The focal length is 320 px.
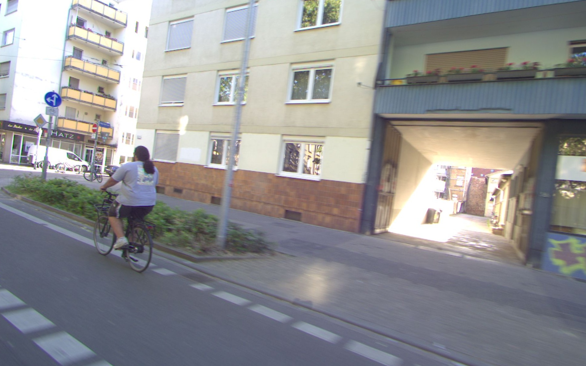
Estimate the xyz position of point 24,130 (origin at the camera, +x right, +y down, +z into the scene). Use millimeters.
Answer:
(-22908, -4301, 27576)

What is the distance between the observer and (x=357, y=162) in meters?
10.9

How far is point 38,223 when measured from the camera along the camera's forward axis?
737cm

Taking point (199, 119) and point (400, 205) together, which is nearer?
point (400, 205)

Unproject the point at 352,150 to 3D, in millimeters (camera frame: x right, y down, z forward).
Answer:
(2067, -1090, 11020)

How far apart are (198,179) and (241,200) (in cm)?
280

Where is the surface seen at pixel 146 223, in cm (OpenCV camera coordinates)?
(-232, 62, 509)

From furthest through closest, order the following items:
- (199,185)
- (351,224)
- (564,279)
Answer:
(199,185) → (351,224) → (564,279)

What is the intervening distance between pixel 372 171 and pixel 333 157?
153 centimetres

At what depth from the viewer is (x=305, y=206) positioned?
11804 mm

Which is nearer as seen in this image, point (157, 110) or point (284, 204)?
point (284, 204)

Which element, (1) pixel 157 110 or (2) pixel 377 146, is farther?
(1) pixel 157 110

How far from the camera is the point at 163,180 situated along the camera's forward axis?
503 centimetres

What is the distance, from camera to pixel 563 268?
7.93 metres

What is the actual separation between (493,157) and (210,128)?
43.7 feet

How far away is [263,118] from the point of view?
43.1 feet

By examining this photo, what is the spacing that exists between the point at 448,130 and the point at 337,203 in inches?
175

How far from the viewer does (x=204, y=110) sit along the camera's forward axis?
49.3 feet

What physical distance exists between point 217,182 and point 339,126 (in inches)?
241

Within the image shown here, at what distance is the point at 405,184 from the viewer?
14250mm

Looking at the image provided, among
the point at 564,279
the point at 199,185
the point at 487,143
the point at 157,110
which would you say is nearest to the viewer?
the point at 564,279

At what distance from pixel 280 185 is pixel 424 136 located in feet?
19.3

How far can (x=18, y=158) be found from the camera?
91.3 ft
